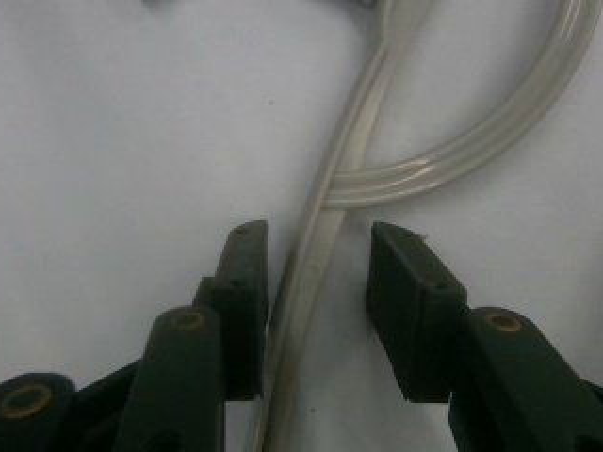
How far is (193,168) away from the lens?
0.377ft

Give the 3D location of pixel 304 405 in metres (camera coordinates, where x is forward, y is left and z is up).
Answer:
(0.109, -0.001, -0.048)

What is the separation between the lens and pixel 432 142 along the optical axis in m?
0.12

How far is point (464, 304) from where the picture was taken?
0.07m

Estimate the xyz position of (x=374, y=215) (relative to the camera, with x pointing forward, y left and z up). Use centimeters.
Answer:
(11.3, -2.0, 0.3)

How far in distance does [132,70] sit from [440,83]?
0.09 m

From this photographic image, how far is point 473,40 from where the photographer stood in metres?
0.12

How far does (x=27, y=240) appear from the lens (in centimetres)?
11.3

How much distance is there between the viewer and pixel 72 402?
54mm

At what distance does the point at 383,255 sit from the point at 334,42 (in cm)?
6.8

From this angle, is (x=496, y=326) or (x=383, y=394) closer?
(x=496, y=326)

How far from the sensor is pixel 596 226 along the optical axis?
0.11m

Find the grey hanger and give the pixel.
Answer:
(326, 245)

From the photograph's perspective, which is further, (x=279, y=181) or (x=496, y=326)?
(x=279, y=181)

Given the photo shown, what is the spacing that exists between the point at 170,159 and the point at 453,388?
0.296 ft

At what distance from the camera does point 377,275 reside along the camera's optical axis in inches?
3.46

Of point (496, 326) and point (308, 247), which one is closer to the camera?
point (496, 326)
